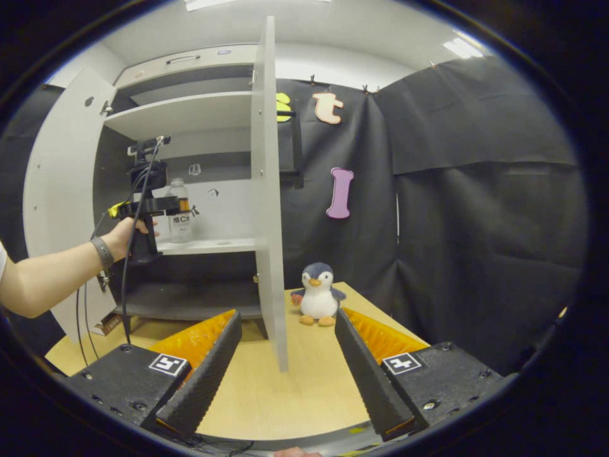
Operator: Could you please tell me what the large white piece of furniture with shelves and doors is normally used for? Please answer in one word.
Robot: Storage
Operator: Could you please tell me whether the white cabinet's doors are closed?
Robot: No, the cabinet's doors are open.
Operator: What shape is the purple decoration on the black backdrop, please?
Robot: Like a capital letter I
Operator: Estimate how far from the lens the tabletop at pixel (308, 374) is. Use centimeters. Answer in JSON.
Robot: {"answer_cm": 40.0}
